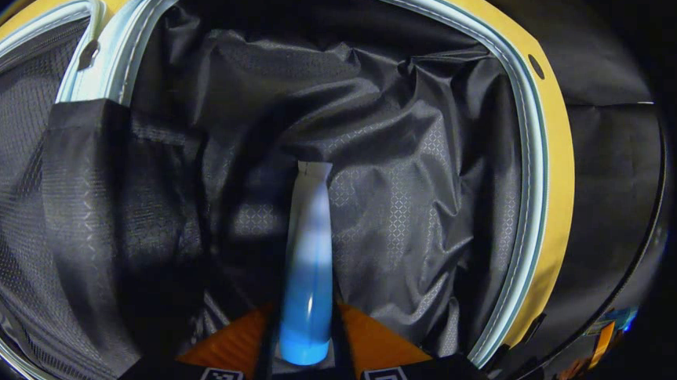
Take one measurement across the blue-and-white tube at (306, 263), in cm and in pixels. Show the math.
Actual size ≈ 2.3 cm
Opposite edges: (286, 262), (332, 265)
Size in the image = √((332 - 286)² + (265 - 262)²) = 46 px
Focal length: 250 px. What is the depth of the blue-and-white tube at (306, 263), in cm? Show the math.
Depth = focal length · actual size / size in the image = 250 · 2.3 / 46 = 12.5 cm
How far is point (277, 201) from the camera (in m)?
0.137
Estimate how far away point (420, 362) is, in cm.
6.6
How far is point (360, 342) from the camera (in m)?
0.090
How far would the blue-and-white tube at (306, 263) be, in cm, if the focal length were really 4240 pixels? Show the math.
Depth = focal length · actual size / size in the image = 4240 · 2.3 / 46 = 212.0 cm
